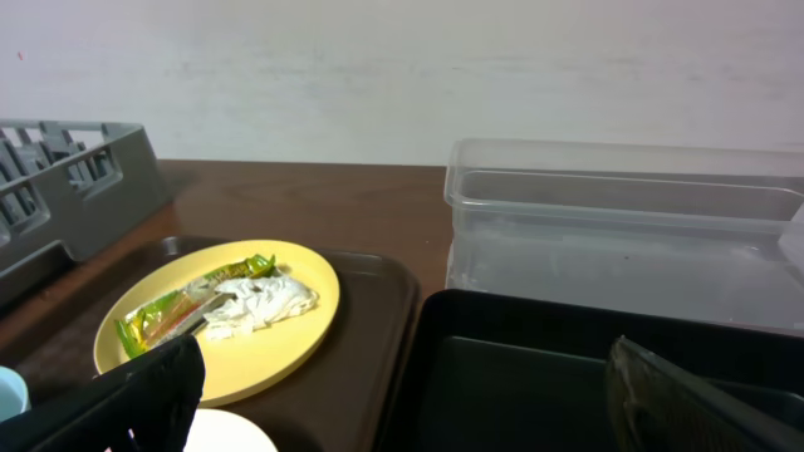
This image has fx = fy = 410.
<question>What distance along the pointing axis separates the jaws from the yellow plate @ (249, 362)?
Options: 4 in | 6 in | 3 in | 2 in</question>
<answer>6 in</answer>
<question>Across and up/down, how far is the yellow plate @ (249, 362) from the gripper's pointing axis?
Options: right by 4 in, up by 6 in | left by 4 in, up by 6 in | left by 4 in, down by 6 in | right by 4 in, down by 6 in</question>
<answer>left by 4 in, down by 6 in</answer>
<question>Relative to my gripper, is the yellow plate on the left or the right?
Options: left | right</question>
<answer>left</answer>
